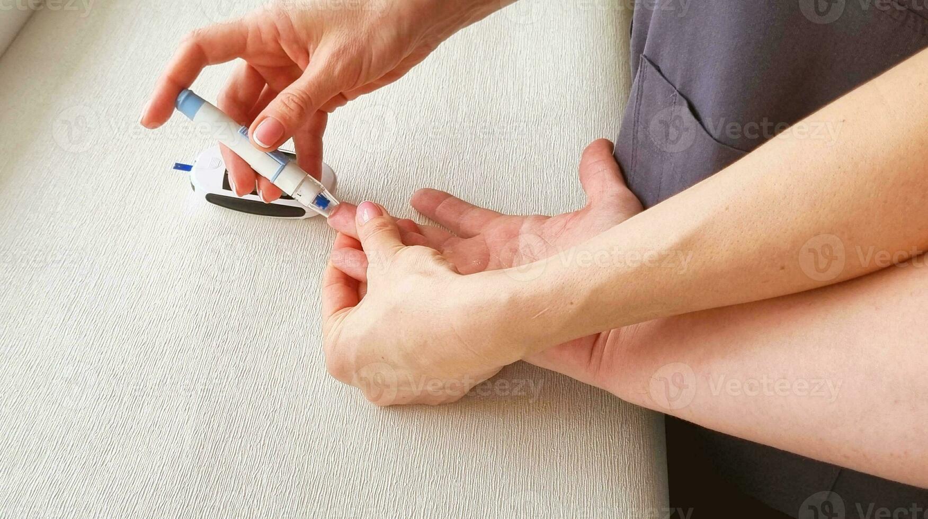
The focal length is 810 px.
**How long is the lancing device pen, measured along its longest visible side (mm)?**
Estimated 98 millimeters.

**Tell me the distance from the viewpoint to the lancing device pen. I need it in mm.**
It's about 410 millimeters away.

